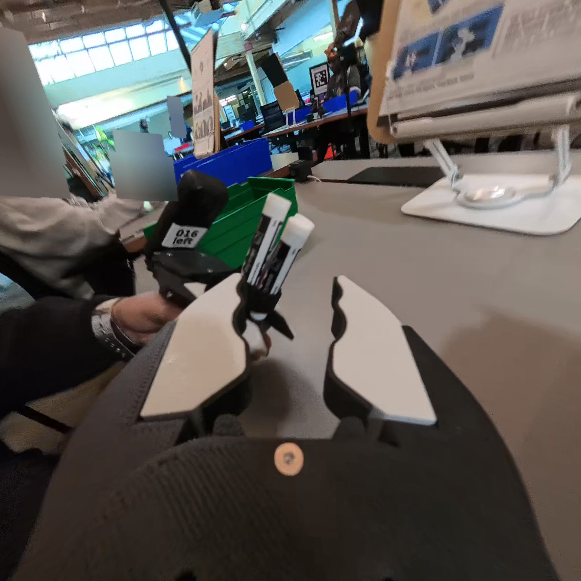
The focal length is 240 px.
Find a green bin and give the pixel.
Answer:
[251, 220]

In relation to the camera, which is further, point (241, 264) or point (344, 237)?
point (241, 264)

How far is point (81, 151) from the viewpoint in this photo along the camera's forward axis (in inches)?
178.91

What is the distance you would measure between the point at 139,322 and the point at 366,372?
235 millimetres

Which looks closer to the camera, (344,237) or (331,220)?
(344,237)

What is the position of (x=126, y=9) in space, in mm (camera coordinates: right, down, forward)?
(-2868, -4903, 4259)

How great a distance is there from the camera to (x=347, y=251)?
1.341 feet

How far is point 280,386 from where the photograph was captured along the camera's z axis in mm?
252

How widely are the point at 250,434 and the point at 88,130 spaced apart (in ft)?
23.46

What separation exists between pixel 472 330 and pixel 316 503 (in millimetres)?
257

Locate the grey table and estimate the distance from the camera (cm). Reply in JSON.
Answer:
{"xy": [440, 298], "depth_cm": 27.6}

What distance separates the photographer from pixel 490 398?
0.19 metres

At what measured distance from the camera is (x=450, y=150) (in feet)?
7.15

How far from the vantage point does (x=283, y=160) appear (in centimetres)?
97.3

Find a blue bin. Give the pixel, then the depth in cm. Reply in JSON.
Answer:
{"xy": [226, 163], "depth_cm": 83.1}

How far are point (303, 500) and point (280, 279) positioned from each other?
157 mm

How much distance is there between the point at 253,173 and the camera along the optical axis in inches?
35.38

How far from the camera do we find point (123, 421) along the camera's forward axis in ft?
0.20

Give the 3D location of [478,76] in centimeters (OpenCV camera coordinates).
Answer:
(21.0, -23.9, 27.2)

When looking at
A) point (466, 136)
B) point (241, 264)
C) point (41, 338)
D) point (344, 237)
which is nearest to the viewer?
point (41, 338)
